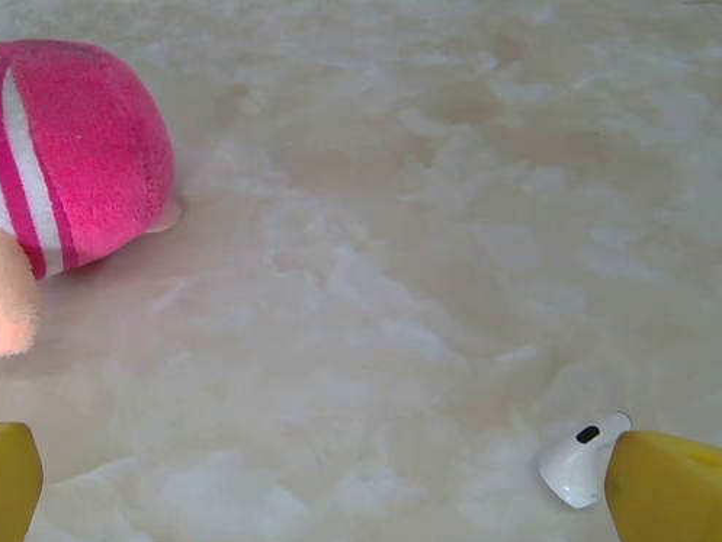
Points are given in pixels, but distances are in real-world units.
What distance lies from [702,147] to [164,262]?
0.742 ft

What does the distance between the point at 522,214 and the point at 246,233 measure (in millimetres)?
106

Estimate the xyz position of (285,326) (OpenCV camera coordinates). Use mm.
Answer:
(-25, 18, 191)

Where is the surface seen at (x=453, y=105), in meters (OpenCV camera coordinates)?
(0.043, -0.078, 0.269)

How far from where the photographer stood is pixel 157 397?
17.3cm

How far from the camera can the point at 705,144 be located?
0.250 m

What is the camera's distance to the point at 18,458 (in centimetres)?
9.1

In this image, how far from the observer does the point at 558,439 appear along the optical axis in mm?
167

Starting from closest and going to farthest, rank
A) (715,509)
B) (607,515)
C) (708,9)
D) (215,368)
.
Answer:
(715,509), (607,515), (215,368), (708,9)

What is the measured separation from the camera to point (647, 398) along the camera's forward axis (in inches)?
6.91

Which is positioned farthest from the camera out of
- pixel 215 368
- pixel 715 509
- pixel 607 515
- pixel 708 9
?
pixel 708 9

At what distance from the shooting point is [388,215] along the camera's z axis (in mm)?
223

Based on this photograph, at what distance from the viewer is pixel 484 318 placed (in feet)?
0.634

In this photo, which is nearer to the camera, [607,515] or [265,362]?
[607,515]

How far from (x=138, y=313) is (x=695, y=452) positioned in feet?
0.540

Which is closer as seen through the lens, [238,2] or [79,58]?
[79,58]

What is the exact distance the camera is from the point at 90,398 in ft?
0.566

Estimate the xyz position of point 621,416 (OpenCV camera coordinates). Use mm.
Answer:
(73, 41, 168)

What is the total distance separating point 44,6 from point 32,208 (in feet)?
0.839

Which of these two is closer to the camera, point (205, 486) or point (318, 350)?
point (205, 486)

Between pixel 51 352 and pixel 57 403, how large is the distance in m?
0.020

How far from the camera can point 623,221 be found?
22.2 cm

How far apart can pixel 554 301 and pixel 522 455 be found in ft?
0.187
